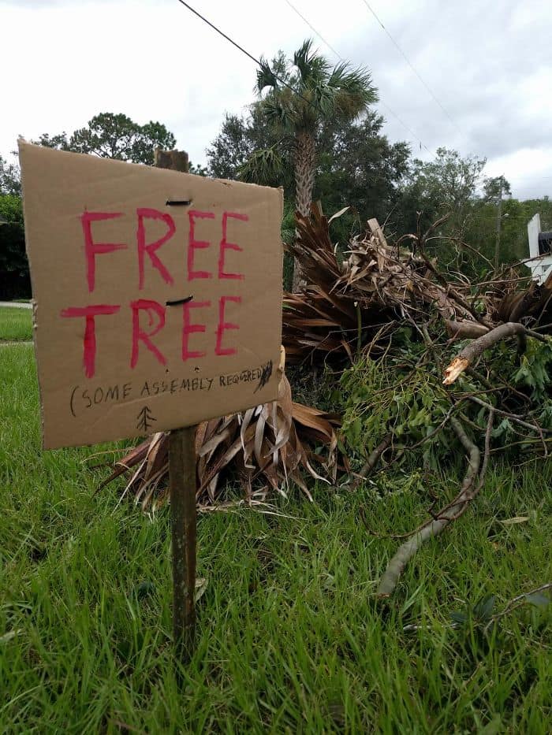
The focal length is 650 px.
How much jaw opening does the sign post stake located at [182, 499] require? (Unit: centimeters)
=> ~4.9 centimeters
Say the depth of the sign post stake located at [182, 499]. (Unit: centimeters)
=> ~135.5 centimeters
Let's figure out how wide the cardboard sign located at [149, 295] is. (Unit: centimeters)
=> ~49.2 centimeters
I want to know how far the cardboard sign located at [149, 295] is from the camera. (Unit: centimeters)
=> ~124.1 centimeters
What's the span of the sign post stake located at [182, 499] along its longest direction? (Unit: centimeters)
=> ~106.4 centimeters
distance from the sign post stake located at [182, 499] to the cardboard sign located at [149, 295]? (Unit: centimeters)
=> ~43.1 centimeters
